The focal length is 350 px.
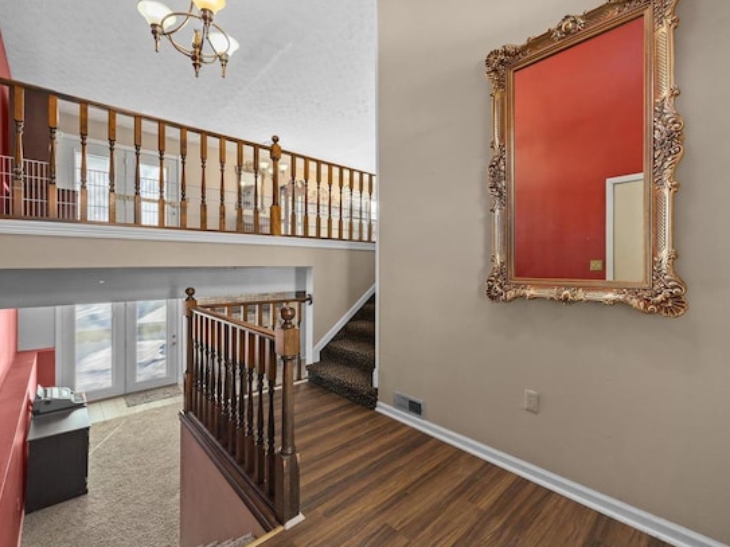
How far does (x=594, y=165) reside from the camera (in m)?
1.66

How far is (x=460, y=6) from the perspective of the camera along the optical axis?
7.22ft

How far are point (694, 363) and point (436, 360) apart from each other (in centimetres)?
132

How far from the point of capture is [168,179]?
629cm

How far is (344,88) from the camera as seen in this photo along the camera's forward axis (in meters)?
4.76

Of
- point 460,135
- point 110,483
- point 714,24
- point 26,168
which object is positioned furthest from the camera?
point 26,168

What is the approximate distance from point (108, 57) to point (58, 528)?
16.3 feet

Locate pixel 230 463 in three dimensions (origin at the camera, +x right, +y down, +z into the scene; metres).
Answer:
(-0.82, 1.16, 2.17)

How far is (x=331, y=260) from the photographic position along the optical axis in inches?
158

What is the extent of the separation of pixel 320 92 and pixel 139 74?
2268 mm

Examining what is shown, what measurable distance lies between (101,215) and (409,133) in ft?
16.4

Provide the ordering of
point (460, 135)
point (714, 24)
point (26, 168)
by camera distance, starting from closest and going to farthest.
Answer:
point (714, 24) → point (460, 135) → point (26, 168)

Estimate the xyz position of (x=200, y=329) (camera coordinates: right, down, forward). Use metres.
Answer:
(-1.22, 0.42, 2.63)

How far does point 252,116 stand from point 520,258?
16.9ft

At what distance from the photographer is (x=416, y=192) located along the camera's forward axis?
8.26 ft

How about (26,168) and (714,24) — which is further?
(26,168)

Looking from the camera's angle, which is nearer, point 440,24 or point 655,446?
point 655,446

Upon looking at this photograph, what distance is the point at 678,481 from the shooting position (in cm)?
147

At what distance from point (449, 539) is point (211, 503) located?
1.62 m

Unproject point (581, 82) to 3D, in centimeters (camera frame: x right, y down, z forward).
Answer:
(105, -93, 169)

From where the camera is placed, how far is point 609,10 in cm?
156

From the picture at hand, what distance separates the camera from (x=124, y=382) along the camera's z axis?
19.8 feet

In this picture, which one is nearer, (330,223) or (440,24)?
(440,24)
